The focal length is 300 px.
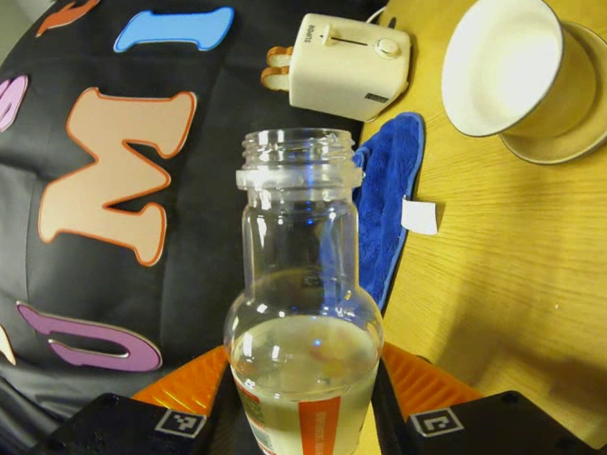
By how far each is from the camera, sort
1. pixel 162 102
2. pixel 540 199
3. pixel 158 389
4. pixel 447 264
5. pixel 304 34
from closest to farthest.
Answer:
pixel 158 389, pixel 540 199, pixel 447 264, pixel 304 34, pixel 162 102

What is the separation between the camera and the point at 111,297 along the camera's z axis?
476mm

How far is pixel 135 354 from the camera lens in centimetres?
49.1

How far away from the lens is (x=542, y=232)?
0.109m

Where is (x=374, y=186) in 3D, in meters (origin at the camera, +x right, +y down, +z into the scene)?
(0.084, -0.055, 0.334)

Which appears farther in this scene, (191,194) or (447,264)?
(191,194)

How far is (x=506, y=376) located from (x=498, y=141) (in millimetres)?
160

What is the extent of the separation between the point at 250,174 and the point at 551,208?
142mm

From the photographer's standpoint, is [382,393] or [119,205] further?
[119,205]

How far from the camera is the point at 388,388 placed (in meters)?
0.094

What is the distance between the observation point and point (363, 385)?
0.093 m

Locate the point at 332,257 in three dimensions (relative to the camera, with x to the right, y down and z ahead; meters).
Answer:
(0.010, 0.011, 0.096)

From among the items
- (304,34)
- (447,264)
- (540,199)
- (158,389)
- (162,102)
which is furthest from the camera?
(162,102)

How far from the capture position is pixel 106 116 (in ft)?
1.439

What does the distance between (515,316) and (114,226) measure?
58.3 centimetres

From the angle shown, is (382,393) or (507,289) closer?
(382,393)

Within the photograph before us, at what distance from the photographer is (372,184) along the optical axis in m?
0.337

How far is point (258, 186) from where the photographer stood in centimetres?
9.0

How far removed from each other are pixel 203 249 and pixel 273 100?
327 mm

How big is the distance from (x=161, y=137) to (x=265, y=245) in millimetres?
477

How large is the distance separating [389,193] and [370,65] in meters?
0.171

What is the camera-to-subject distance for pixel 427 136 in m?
0.248

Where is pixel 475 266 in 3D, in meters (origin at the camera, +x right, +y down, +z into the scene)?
(0.108, 0.028, 0.158)
